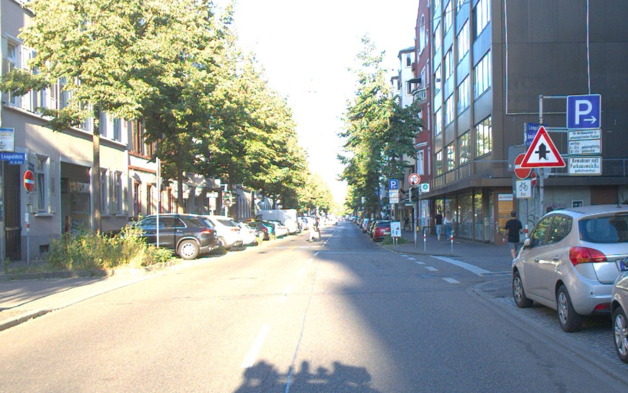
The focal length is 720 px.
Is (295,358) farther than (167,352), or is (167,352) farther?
(167,352)

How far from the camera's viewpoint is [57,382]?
23.0ft

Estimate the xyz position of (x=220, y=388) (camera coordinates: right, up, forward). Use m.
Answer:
(-0.85, -1.66, 6.54)

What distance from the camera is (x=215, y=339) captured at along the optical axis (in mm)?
9182

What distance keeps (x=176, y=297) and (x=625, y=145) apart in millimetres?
26969

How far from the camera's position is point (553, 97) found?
34.5 m

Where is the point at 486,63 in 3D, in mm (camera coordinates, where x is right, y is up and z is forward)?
(9125, 6708, 37866)

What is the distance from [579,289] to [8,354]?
7.00 metres

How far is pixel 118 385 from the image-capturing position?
6.73 metres

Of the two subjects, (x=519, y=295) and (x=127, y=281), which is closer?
(x=519, y=295)

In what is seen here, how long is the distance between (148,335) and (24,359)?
1807 mm

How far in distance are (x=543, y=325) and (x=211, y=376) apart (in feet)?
17.4

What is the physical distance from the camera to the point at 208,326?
10318mm

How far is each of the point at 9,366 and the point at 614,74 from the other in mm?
32711

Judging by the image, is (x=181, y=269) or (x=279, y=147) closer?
(x=181, y=269)

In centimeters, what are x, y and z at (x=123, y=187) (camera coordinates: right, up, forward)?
(-1080, 46, 4157)

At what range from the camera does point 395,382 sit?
6694 mm

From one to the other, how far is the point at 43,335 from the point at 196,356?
2.85m

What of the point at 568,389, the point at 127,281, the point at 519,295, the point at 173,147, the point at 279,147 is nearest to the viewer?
the point at 568,389

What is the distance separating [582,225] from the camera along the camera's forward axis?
9526mm

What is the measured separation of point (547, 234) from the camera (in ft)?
35.5

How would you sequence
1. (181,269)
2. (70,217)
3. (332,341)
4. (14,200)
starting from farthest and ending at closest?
(70,217), (14,200), (181,269), (332,341)

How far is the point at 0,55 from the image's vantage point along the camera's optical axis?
2685 cm
